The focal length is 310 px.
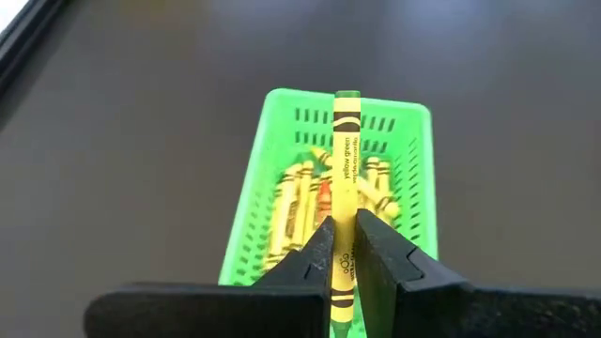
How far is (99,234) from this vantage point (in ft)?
0.75

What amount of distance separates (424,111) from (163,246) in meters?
0.21

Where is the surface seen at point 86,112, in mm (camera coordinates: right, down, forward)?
(-202, -56, 281)

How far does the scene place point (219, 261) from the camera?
21.9cm

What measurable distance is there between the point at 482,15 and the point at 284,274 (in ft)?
1.29

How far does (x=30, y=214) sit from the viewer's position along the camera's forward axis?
0.774 feet

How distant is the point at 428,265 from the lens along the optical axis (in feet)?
0.22

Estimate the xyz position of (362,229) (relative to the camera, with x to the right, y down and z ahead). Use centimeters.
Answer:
(1.7, 1.6, 8.7)

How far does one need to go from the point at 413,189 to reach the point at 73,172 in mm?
270

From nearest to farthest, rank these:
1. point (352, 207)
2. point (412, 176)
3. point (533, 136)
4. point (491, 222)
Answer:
point (352, 207), point (412, 176), point (491, 222), point (533, 136)

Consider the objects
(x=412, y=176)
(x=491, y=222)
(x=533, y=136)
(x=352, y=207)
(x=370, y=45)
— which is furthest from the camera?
(x=370, y=45)

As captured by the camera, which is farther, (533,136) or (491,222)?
(533,136)

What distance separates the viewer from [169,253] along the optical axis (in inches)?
8.74

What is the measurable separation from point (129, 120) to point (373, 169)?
8.72 inches

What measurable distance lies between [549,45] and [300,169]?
30.1 centimetres

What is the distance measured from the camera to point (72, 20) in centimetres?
33.8

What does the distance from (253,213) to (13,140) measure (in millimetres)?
245

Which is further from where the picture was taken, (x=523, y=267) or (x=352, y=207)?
(x=523, y=267)

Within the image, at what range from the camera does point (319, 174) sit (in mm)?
238

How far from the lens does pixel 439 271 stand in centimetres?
6.3

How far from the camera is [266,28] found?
1.080 ft

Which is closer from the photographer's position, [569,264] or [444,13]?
[569,264]

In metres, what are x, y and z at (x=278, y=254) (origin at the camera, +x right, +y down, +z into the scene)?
(-0.017, 0.056, 0.205)
